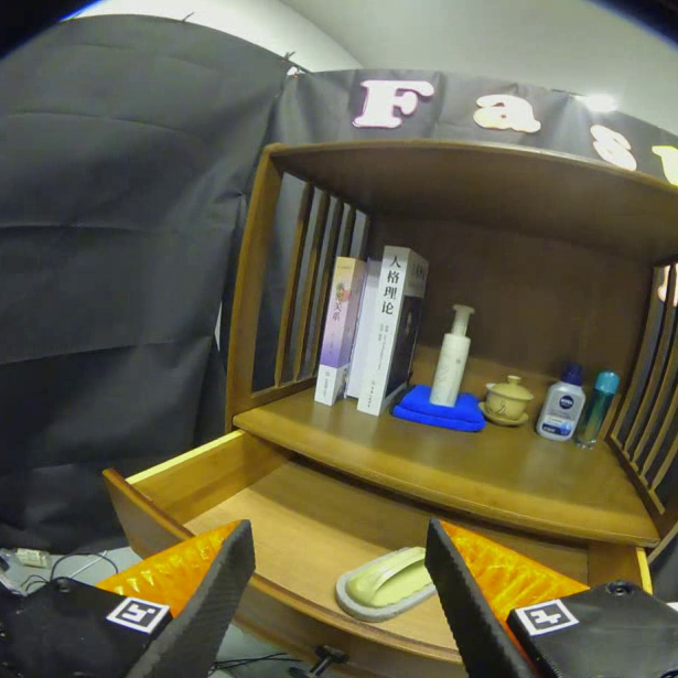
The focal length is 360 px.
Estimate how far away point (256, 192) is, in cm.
32.6
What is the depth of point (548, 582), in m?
0.08
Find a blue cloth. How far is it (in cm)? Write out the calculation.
Pixel: (461, 418)
Endpoints: (400, 400), (482, 416)
Apparent span = sqrt((482 - 400)^2 + (416 - 400)^2) = 84 px
Real span ≈ 12.0 cm
Depth = focal length * real span / apparent span = 360 * 12.0 / 84 = 51.4 cm
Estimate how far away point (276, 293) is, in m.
0.90
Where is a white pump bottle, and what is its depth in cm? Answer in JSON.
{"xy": [456, 344], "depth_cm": 52.7}
